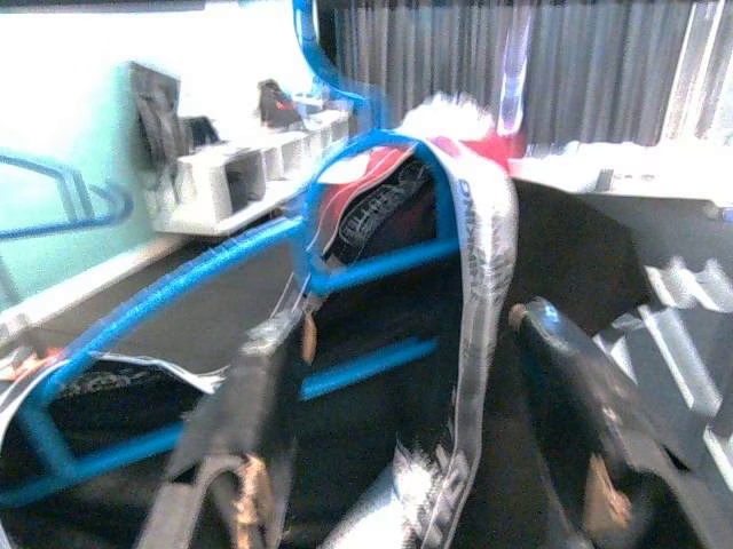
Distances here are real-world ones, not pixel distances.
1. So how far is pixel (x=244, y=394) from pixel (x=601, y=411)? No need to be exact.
2 in
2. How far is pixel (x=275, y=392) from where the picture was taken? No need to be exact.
3 in
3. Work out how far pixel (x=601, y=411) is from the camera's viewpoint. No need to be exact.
3 in
